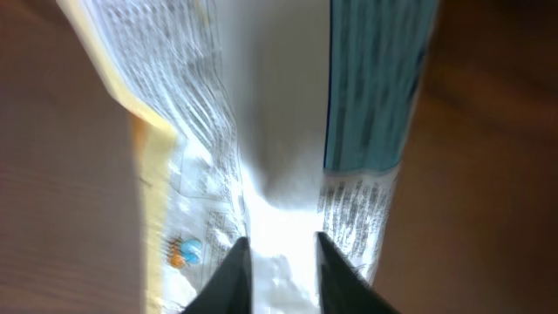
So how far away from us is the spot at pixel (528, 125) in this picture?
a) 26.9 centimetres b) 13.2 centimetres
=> b
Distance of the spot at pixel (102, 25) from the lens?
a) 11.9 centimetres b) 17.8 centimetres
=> a
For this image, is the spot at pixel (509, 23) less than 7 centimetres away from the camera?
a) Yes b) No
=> b
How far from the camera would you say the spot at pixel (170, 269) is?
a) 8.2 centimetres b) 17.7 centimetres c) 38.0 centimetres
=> b
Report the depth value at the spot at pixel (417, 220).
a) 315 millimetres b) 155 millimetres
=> b
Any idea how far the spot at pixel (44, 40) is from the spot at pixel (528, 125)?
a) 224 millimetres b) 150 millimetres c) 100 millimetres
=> a
